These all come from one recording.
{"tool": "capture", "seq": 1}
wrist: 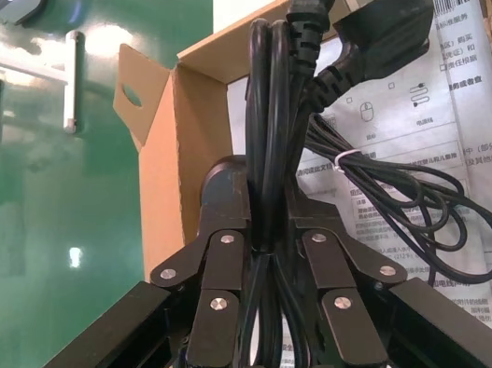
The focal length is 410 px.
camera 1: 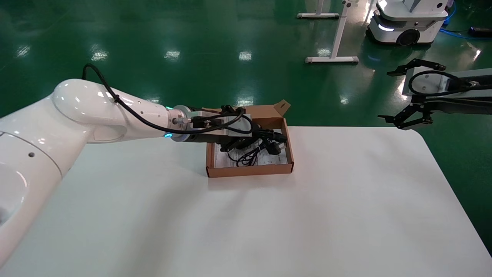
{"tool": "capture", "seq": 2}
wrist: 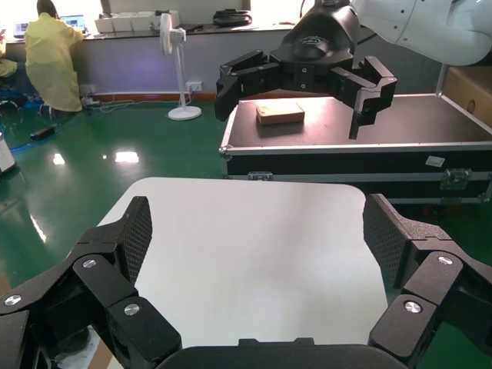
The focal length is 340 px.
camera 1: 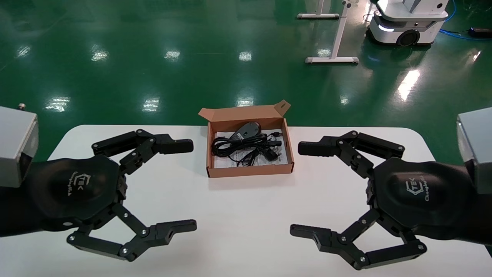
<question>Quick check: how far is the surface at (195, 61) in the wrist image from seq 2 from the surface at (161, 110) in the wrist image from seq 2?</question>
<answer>Going straight from the surface at (195, 61) in the wrist image from seq 2 to the surface at (161, 110) in the wrist image from seq 2 covers 24.8 inches.</answer>
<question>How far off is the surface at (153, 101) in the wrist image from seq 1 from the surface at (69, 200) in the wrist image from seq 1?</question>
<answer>Going straight from the surface at (69, 200) in the wrist image from seq 1 to the surface at (153, 101) in the wrist image from seq 1 covers 66.3 inches.</answer>
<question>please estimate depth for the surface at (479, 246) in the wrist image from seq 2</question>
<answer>Looking through the camera, the surface at (479, 246) in the wrist image from seq 2 is about 66.8 inches away.</answer>
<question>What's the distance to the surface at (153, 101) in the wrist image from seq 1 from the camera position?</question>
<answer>The surface at (153, 101) in the wrist image from seq 1 is at a depth of 14.8 inches.</answer>
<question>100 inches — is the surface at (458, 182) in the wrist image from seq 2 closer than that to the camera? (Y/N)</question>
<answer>Y</answer>
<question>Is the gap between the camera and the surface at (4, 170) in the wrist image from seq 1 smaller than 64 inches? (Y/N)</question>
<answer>N</answer>
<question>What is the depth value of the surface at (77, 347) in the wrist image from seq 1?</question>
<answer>The surface at (77, 347) in the wrist image from seq 1 appears at a camera distance of 3.4 inches.</answer>
